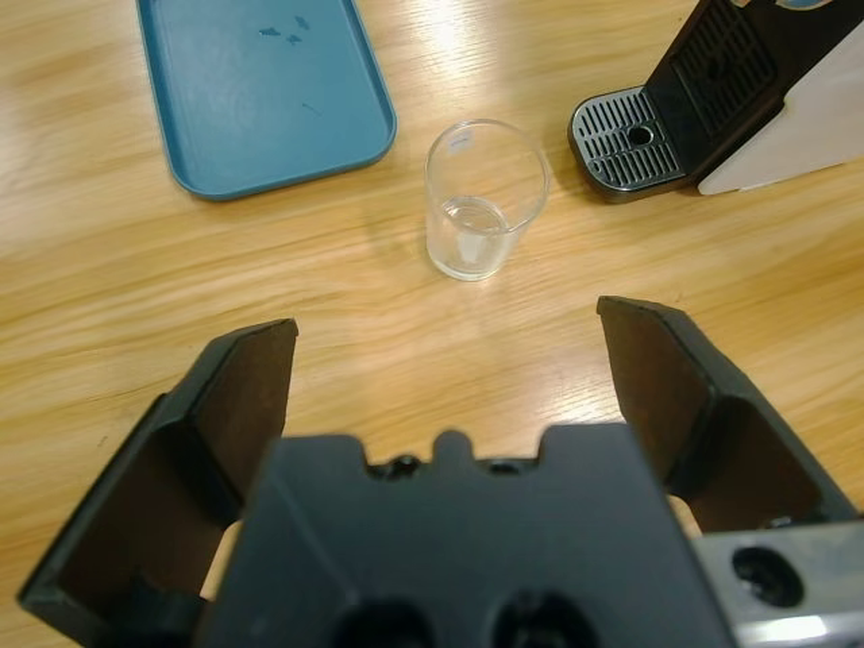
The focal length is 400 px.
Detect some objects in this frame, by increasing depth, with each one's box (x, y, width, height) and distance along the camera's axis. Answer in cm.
- black coffee machine: [568, 0, 296, 202]; 24.1 cm
- blue tray: [138, 0, 258, 200]; 31.3 cm
- clear glass cup: [425, 119, 124, 162]; 31.6 cm

